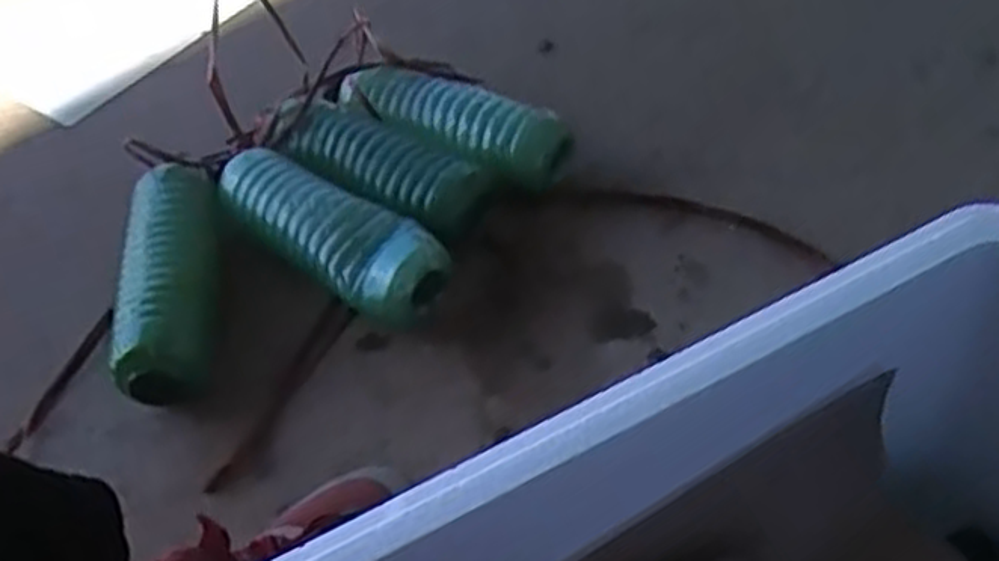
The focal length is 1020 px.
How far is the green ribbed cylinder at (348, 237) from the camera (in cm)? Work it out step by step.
Opposite edges: (218, 181), (439, 292)
Real size ~ 20.3 cm
Size in pixels = sqrt((439 - 218)**2 + (292 - 181)**2) = 247 px
Depth = focal length * real size / size in pixels = 1020 * 20.3 / 247 = 83.8 cm
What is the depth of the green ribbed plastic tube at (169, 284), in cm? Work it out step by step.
Opposite edges: (180, 165), (155, 405)
Real size ~ 19.3 cm
Size in pixels = sqrt((180 - 155)**2 + (405 - 165)**2) = 241 px
Depth = focal length * real size / size in pixels = 1020 * 19.3 / 241 = 81.7 cm
